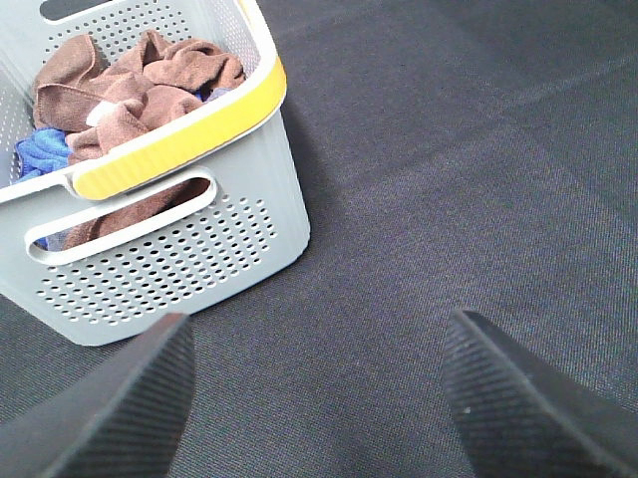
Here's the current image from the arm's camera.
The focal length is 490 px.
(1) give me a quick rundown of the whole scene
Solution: A light grey perforated basket with a yellow section on its rim sits at the upper left on a dark fabric-like surface. It holds crumpled brown and blue cloth. The rest of the surface is clear, and two blurry dark gripper fingers show at the bottom edge.
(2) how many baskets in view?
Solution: Just one
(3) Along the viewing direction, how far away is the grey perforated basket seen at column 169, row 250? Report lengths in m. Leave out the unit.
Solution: 0.35
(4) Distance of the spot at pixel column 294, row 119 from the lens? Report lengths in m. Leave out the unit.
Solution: 0.57
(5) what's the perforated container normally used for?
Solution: It's normally used for holding or carrying things like laundry.
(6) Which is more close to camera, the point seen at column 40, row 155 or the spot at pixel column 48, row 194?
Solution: spot at pixel column 48, row 194
